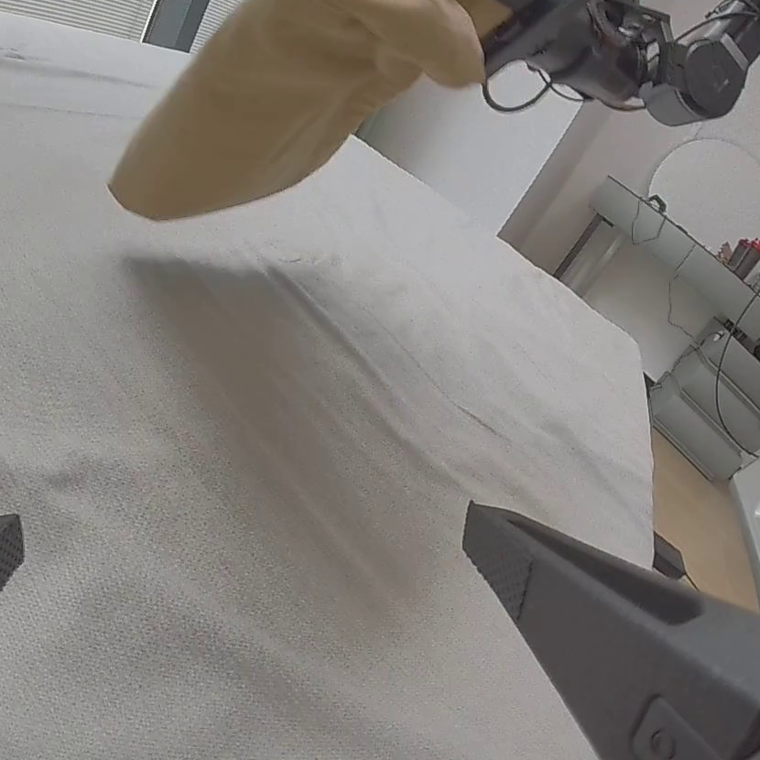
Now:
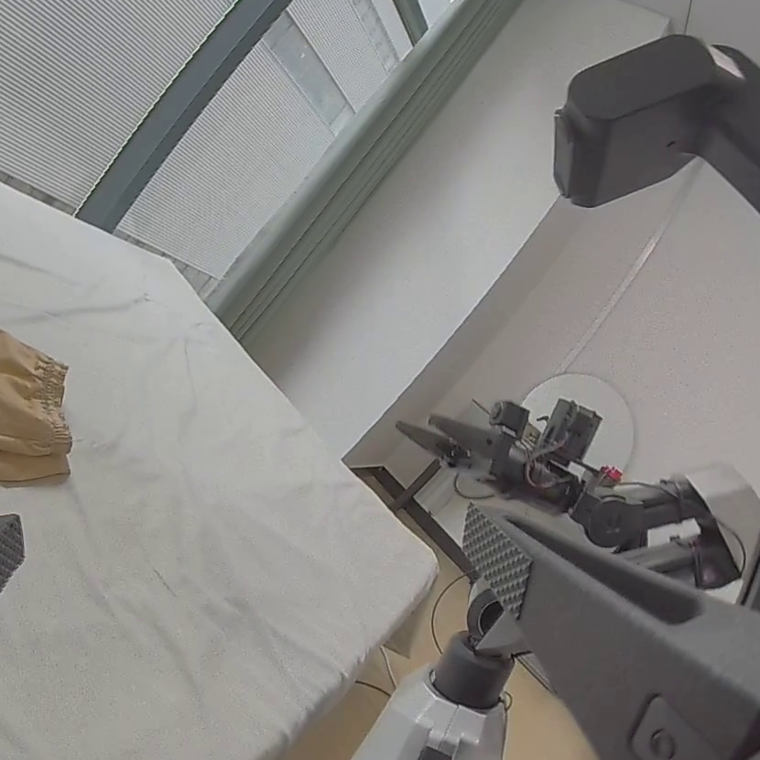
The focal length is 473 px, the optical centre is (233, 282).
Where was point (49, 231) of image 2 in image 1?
[126, 53]
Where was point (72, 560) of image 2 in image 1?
[382, 426]
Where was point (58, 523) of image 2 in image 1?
[329, 370]
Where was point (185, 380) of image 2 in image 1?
[350, 179]
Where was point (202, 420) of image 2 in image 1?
[393, 218]
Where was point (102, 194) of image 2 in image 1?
[166, 12]
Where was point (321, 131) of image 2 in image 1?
out of view
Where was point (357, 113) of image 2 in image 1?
out of view
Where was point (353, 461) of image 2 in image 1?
hidden
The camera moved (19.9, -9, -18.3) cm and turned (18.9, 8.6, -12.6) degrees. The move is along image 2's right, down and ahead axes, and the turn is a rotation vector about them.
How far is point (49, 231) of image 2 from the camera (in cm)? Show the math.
Match in image 1: (126, 53)
Lens distortion: too large to triangulate
Depth ~ 126.3 cm
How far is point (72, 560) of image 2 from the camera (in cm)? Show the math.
Match in image 1: (382, 426)
Lens distortion: too large to triangulate
Depth ~ 45.4 cm
